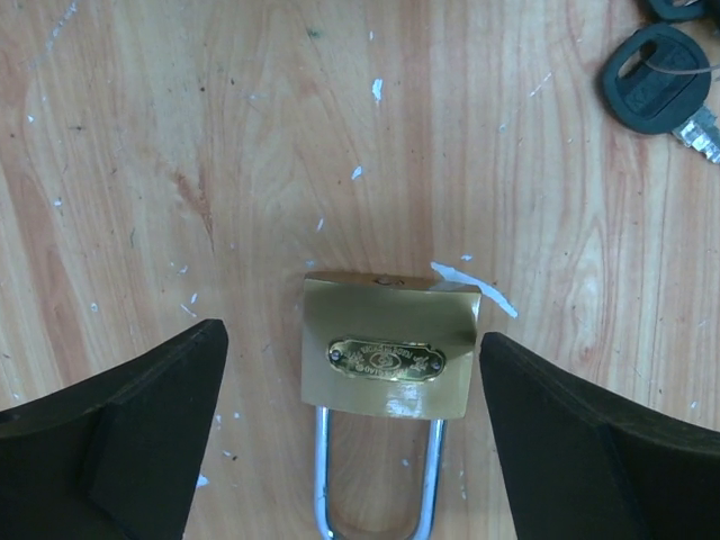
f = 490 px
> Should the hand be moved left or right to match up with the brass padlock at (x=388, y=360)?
right
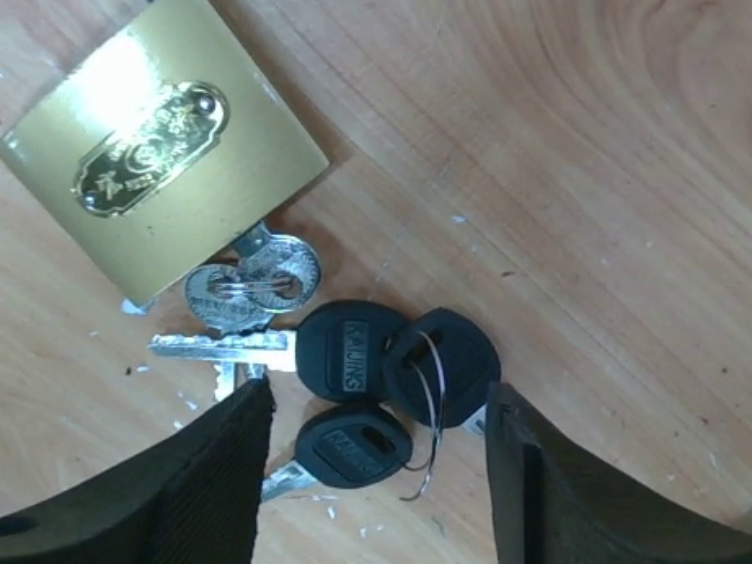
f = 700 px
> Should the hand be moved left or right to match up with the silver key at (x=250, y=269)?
left
